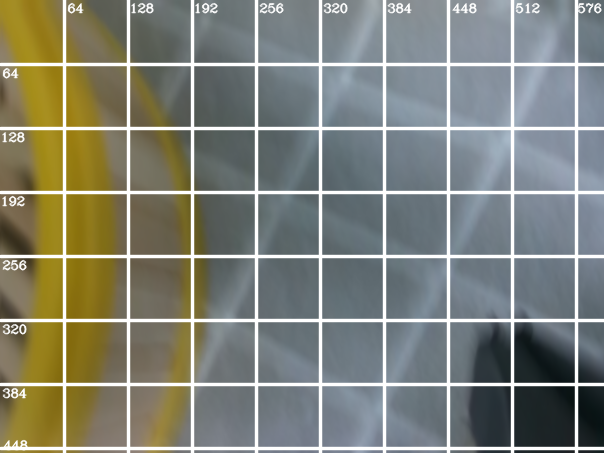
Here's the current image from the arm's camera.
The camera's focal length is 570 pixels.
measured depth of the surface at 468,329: 14.3 cm
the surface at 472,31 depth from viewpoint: 15.8 cm
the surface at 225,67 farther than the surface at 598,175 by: 2.5 cm
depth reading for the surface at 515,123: 15.1 cm
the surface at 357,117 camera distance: 15.9 cm
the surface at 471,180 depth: 15.0 cm
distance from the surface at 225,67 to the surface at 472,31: 7.0 cm
